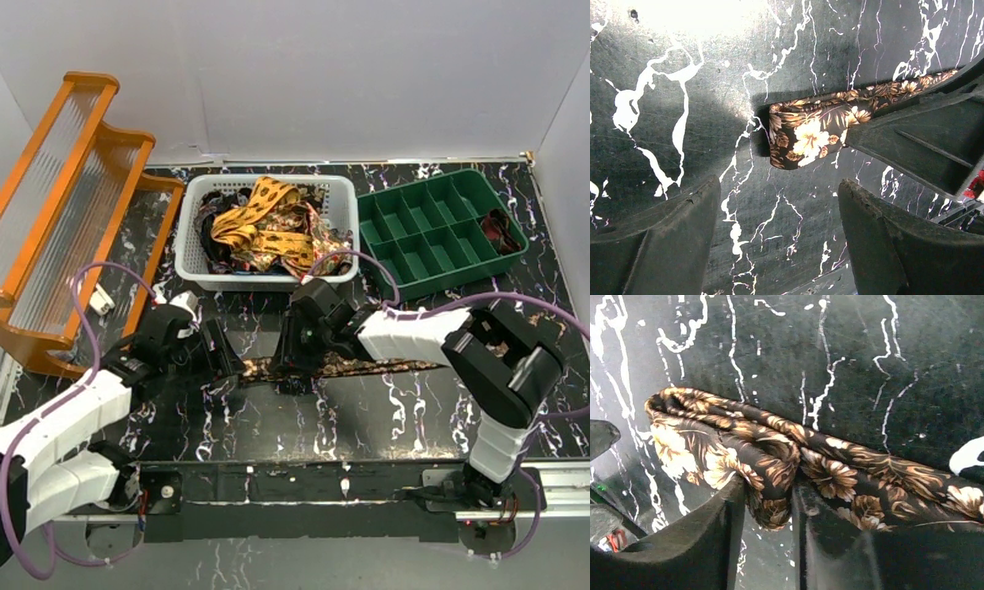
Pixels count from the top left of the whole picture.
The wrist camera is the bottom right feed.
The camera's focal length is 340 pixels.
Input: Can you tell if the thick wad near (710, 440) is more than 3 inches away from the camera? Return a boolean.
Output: True
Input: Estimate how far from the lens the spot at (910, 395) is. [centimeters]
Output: About 10.6 centimeters
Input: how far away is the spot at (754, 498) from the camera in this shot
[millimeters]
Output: About 135 millimeters
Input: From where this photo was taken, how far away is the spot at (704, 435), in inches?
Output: About 5.6 inches
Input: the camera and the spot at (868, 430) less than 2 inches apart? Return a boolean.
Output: False
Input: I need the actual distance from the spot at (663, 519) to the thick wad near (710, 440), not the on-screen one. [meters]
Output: About 0.170 meters
